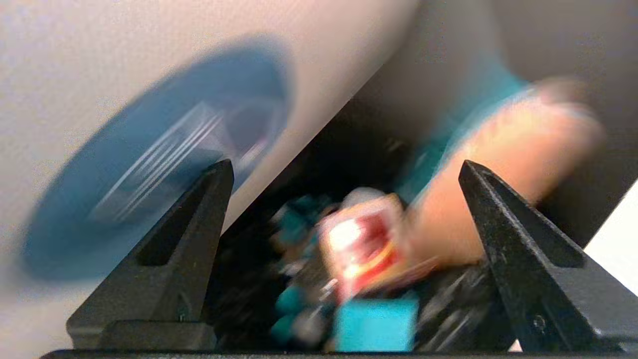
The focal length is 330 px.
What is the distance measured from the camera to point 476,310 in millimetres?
232

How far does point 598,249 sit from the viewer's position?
0.455 ft

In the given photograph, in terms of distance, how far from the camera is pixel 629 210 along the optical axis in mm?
139
